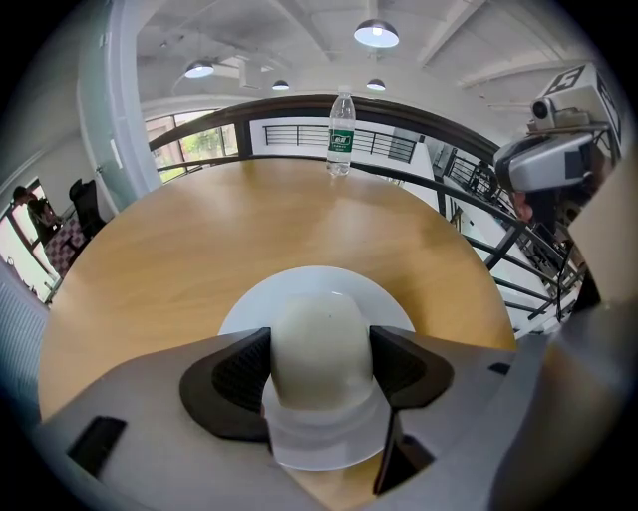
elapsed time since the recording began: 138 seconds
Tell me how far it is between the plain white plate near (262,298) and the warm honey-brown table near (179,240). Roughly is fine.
about 0.18 metres

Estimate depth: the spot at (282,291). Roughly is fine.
about 0.13 metres

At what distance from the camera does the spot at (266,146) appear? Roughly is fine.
about 5.33 metres

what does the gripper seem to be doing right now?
it's holding a pale, rounded item over a white plate.

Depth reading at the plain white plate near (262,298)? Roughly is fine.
about 0.12 metres

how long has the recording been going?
138 seconds

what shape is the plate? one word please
round

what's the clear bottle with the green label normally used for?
holding drinking water

